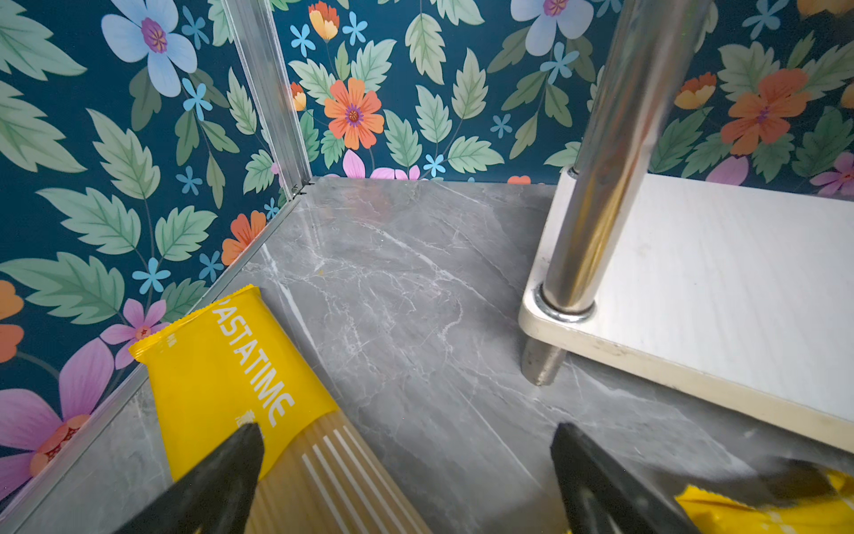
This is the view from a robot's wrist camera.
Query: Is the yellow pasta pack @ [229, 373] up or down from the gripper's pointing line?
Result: It's down in the gripper's frame.
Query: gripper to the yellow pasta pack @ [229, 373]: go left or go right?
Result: I'd say left.
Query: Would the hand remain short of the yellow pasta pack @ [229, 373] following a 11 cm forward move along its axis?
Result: no
